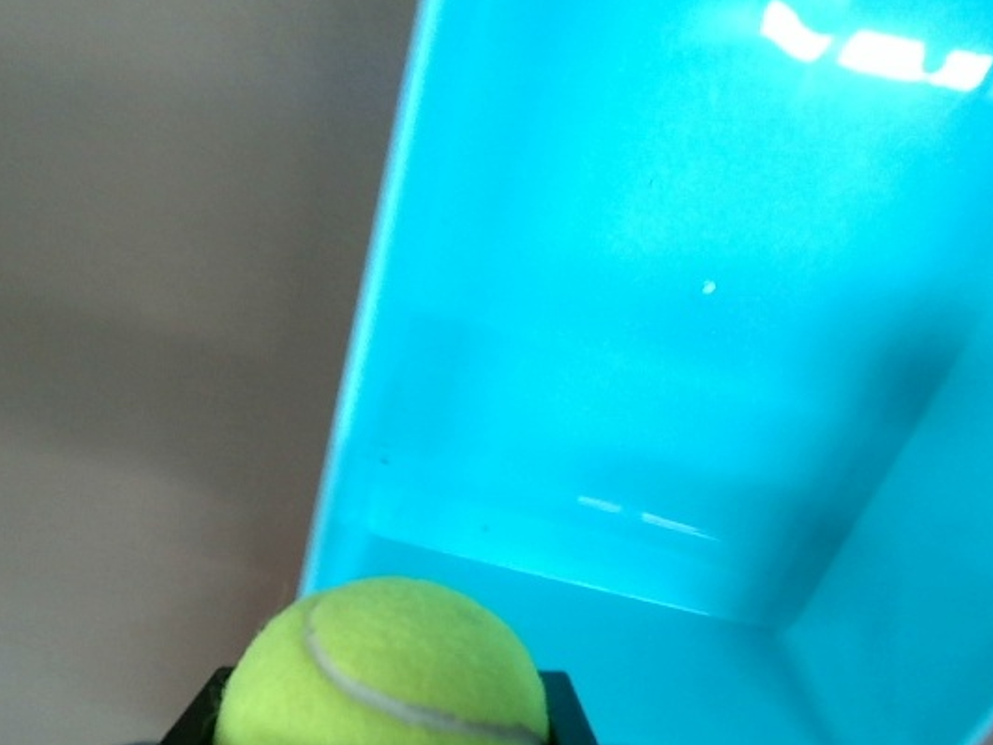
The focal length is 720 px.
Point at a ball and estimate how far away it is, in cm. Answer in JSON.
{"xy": [379, 740], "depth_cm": 12.3}
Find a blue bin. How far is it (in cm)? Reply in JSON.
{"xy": [690, 390], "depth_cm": 30.1}
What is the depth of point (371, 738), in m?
0.12
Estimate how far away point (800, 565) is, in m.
0.34
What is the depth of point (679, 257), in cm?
27.7
